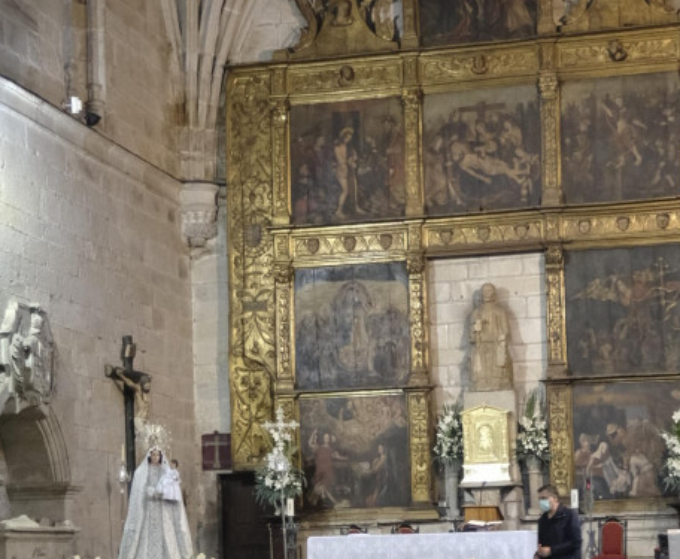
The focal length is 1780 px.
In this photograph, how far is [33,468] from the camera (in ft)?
67.8

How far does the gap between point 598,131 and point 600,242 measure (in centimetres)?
155

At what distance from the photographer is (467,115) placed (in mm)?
25150

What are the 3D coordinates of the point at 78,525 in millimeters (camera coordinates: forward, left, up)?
(21198, 3132, -2943)

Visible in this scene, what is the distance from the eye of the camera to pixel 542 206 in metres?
24.5

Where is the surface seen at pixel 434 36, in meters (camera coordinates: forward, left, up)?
(25.43, -1.34, 3.44)

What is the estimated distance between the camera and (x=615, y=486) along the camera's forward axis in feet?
77.6

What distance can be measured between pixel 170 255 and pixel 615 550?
768cm

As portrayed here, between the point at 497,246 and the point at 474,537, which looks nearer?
the point at 474,537

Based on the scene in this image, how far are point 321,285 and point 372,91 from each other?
2849 mm

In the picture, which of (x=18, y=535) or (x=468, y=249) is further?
(x=468, y=249)

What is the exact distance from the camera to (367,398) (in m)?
24.8

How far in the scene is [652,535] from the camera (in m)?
23.2

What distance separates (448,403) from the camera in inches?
974

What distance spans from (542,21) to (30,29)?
24.6 feet

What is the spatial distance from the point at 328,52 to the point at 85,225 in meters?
5.33

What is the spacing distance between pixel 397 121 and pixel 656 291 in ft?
14.4

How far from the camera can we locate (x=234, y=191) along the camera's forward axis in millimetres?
25788

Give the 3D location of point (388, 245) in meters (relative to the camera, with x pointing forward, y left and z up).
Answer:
(25.11, -0.68, 0.48)

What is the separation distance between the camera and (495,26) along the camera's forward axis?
25218 mm

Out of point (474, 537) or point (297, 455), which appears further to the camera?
point (297, 455)
